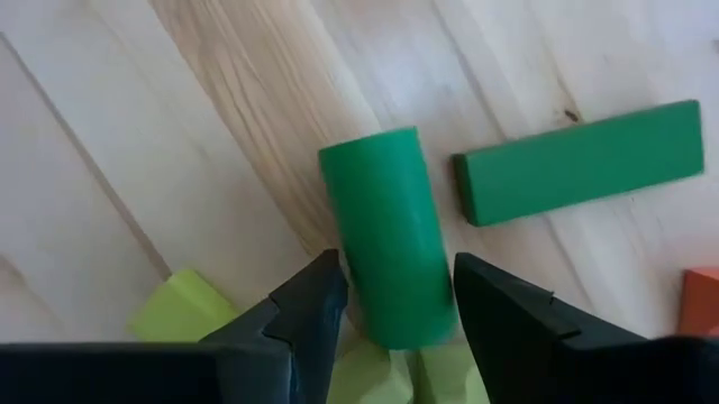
Horizontally speaking, is the yellow-green block at x=185, y=310 right of the tool tip? Answer: No
How much do the fingers need to go left or right to get in line with the green bar at x=570, y=166? (Unit: cm) Answer: 5.1 cm to the right
Up or down relative to the camera picture to get the arm pointing at the yellow-green block at x=185, y=310? Answer: Down
